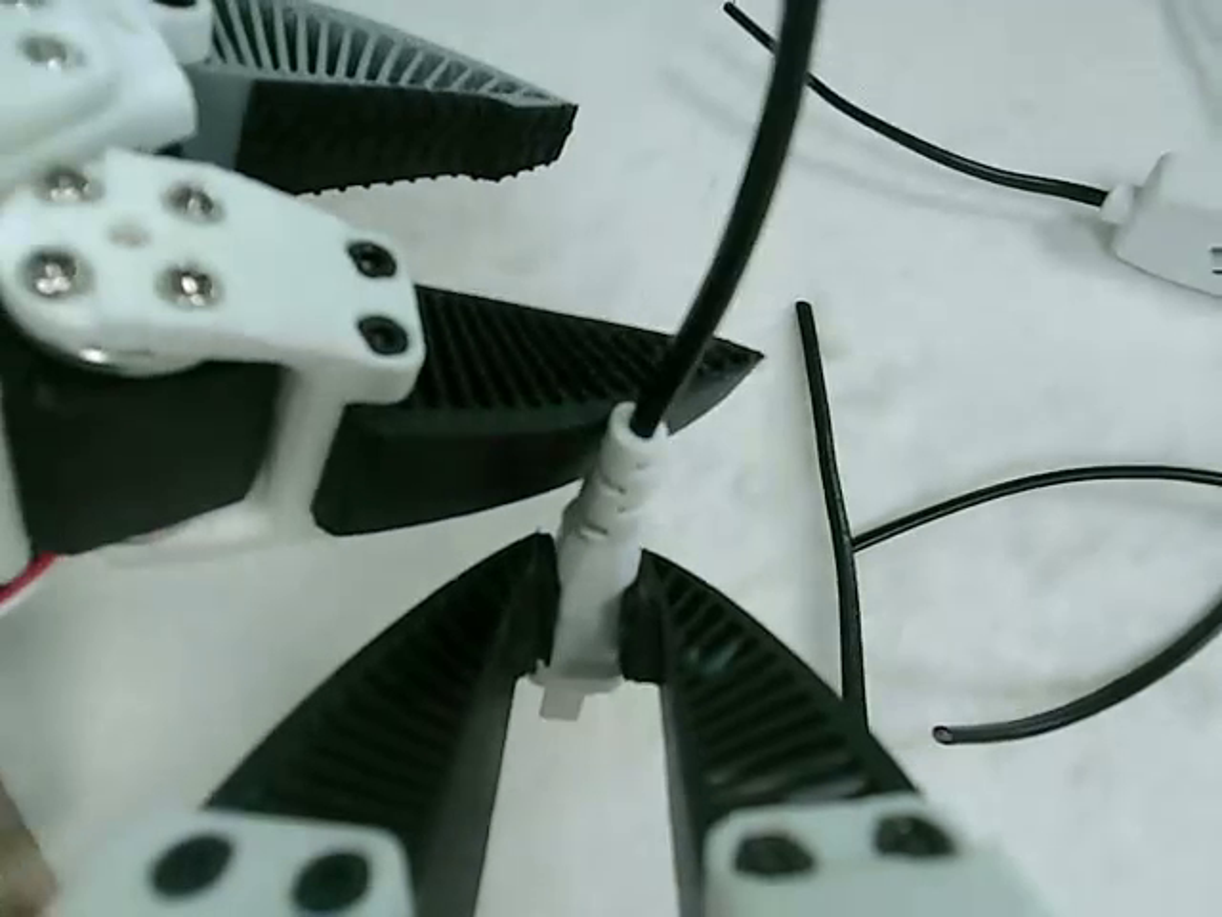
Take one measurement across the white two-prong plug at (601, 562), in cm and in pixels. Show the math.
Actual size ≈ 1.2 cm
Edges: (557, 553), (637, 570)
Apparent size = √((637 - 557)² + (570 - 553)²) = 82 px
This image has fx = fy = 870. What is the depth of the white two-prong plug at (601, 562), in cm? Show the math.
Distance from the camera = focal length × actual size / apparent size = 870 × 1.2 / 82 = 12.7 cm
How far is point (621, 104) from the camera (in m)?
0.312
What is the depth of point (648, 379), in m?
0.123
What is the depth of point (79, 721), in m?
0.215
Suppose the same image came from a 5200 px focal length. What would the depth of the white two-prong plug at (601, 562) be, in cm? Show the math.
Distance from the camera = focal length × actual size / apparent size = 5200 × 1.2 / 82 = 76.1 cm
